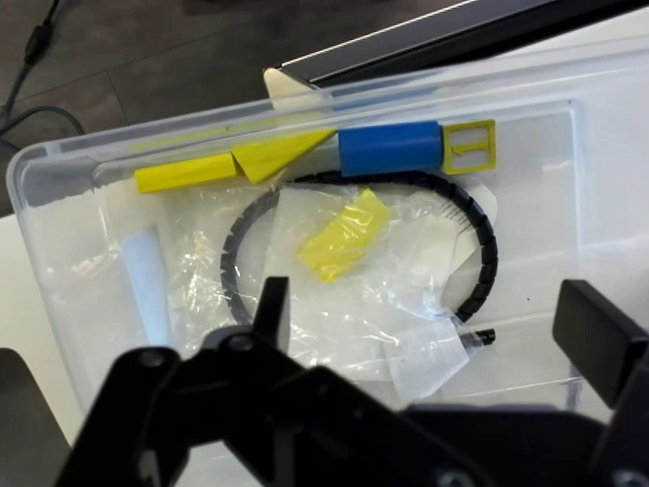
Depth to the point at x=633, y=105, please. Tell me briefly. 317mm or so.
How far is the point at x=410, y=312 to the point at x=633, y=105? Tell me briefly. About 196mm apart.
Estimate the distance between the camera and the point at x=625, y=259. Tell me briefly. 342mm from the camera.
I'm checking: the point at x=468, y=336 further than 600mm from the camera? No.
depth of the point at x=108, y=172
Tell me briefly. Maybe 311mm.
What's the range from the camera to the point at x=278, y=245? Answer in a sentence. I'd say 341mm.
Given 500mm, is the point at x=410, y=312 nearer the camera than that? Yes.
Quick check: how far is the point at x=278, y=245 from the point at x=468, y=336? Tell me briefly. Best guess: 151mm.
